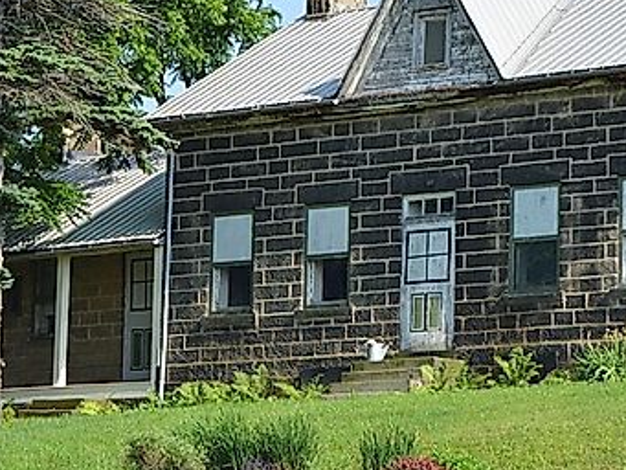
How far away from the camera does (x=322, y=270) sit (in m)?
38.7

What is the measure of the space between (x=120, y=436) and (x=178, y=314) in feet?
28.1

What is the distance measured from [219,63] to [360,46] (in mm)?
18610

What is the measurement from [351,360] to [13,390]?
289 inches

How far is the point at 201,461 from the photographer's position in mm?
27417

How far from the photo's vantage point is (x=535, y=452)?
27.6 meters

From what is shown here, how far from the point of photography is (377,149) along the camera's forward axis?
3817cm

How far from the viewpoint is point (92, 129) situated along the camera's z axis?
3927cm

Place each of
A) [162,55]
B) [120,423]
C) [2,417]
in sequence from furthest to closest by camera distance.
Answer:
[162,55]
[2,417]
[120,423]

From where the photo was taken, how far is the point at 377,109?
38028mm

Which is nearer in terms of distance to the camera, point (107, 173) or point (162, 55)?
point (107, 173)

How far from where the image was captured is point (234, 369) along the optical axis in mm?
39195

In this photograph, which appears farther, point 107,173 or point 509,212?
point 107,173

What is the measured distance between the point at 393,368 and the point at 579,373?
135 inches

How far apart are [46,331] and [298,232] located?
7.31m

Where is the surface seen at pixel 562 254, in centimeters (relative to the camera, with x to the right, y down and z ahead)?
(351, 27, 3582)

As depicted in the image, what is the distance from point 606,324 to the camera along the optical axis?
116 feet

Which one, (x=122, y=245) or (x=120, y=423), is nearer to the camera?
(x=120, y=423)

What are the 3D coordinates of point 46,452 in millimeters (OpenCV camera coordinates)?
(-3192, 2611, 31022)

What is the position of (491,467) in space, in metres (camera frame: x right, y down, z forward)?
(1.89, 2.46, 27.10)

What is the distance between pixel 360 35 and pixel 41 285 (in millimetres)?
7345

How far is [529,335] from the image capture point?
118ft

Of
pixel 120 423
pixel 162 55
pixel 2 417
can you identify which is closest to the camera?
pixel 120 423
